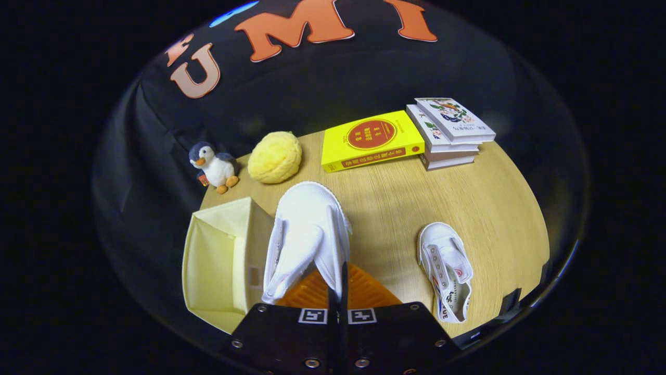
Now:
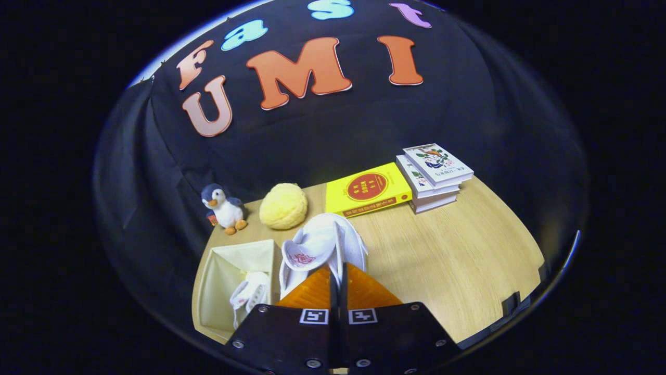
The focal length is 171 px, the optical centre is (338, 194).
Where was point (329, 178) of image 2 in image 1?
[328, 125]
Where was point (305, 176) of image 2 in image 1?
[301, 122]
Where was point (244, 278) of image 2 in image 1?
[233, 244]
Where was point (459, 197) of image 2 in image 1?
[477, 159]
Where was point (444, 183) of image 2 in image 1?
[462, 139]
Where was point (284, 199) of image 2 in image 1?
[274, 148]
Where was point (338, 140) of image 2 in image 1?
[339, 85]
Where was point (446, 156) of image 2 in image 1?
[465, 112]
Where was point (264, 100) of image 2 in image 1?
[254, 54]
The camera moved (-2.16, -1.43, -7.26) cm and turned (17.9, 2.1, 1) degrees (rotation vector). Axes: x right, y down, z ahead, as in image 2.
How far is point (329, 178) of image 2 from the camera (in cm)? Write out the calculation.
In image 1: (328, 125)
Lens distortion: too large to triangulate
Depth ≈ 76.7 cm
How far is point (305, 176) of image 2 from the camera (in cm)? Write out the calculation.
In image 1: (301, 122)
Lens distortion: too large to triangulate
Depth ≈ 75.7 cm
